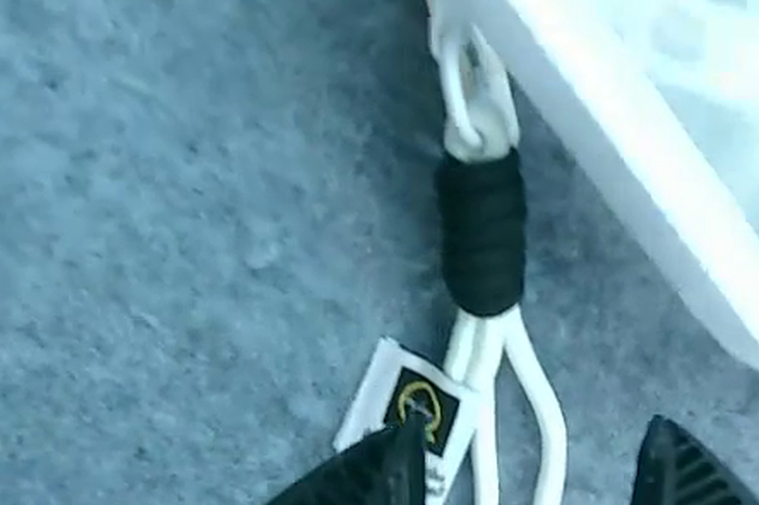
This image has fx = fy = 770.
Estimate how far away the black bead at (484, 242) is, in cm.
15.7
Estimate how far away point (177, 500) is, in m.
0.178
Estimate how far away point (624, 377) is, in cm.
17.8
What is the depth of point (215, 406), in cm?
17.4
